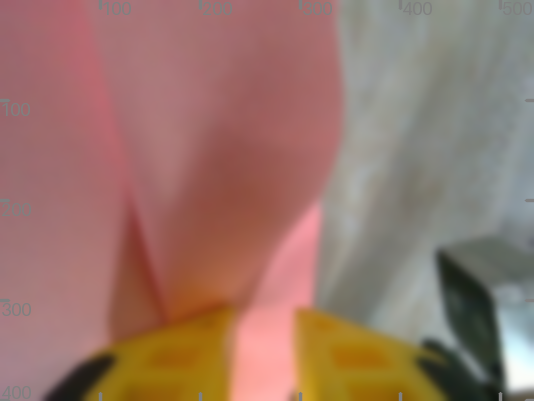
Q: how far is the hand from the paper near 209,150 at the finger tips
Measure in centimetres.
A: 5.3
